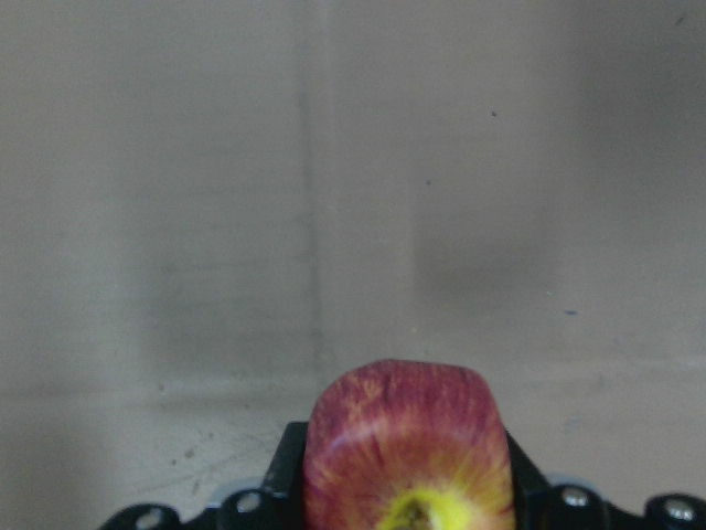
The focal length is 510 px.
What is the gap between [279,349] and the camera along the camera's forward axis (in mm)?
276

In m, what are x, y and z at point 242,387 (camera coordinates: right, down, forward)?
(-0.061, 0.065, 0.278)

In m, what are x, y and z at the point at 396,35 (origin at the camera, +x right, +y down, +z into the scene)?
(0.022, -0.118, 0.261)

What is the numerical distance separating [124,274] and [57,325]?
47 mm

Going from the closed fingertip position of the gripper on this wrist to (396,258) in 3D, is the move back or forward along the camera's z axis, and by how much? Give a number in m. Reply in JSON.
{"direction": "forward", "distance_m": 0.110}

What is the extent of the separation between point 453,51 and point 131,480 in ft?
0.949

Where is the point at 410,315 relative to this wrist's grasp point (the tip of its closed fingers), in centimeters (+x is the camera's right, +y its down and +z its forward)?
(1.8, -3.2, 11.2)

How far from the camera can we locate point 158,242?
27.3 cm

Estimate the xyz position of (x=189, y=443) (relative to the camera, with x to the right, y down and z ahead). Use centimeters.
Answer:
(-9.1, 9.7, 28.2)

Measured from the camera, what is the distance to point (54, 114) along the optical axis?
0.881ft

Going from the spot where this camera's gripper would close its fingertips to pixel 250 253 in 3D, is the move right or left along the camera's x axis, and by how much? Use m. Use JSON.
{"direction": "left", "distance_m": 0.067}

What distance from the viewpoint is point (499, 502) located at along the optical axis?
125 millimetres

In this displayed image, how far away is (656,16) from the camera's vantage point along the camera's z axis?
0.845ft

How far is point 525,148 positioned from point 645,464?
0.600ft

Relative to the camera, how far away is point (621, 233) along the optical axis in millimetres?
267

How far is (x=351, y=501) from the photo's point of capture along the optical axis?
0.125 m

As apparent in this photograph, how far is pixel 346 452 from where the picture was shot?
0.417ft

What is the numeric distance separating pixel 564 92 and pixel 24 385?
32.9 centimetres

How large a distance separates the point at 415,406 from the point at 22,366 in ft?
0.814

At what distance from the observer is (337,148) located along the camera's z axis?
0.267m

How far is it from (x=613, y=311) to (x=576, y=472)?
90 millimetres

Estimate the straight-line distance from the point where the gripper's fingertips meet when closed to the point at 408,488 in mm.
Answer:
35
